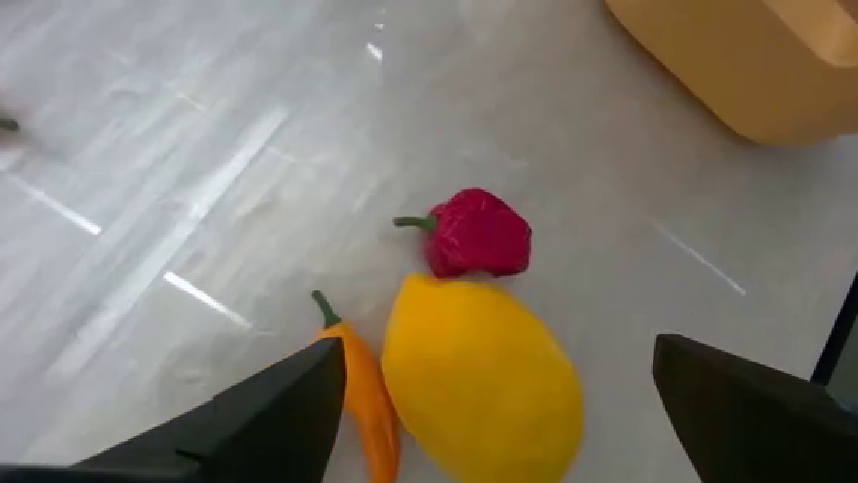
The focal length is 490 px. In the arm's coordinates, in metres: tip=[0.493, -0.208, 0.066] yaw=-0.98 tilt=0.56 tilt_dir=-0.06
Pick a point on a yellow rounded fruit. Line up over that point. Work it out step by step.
Yellow rounded fruit: pixel (475, 364)
Spot straight below the gripper: (479, 358)
Offset right in the picture ≈ 0.000 m
Offset up in the picture ≈ -0.002 m
Picture right, in the arm's axes = (cos(yaw), sin(yaw)) = (cos(-0.98), sin(-0.98)) = (0.557, -0.830)
Picture up, in the arm's axes = (-sin(yaw), cos(yaw)) = (0.830, 0.557)
Move = offset right × picture right + offset up × picture up = 0.000 × (0.557, -0.830) + (-0.002) × (0.830, 0.557) = (-0.002, -0.001) m
New position = tip + move = (0.493, -0.208) + (-0.002, -0.001) = (0.491, -0.209) m
Length of the move = √((-0.002)² + (-0.001)²) = 0.002 m
Lined up already (within 0.02 m)? 0.002 < 0.02, so yes
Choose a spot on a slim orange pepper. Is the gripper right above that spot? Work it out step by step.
Slim orange pepper: pixel (368, 405)
Spot straight below the gripper: (479, 358)
Offset right in the picture ≈ -0.021 m
Offset up in the picture ≈ -0.015 m
Picture right, in the arm's axes = (cos(yaw), sin(yaw)) = (cos(-0.98), sin(-0.98)) = (0.557, -0.830)
Picture up, in the arm's axes = (-sin(yaw), cos(yaw)) = (0.830, 0.557)
Move = offset right × picture right + offset up × picture up = -0.021 × (0.557, -0.830) + (-0.015) × (0.830, 0.557) = (-0.024, 0.009) m
New position = tip + move = (0.493, -0.208) + (-0.024, 0.009) = (0.469, -0.199) m
Length of the move = √((-0.024)² + 0.009²) = 0.026 m
Lined up (within 0.02 m)? 0.026 ≥ 0.02, so no
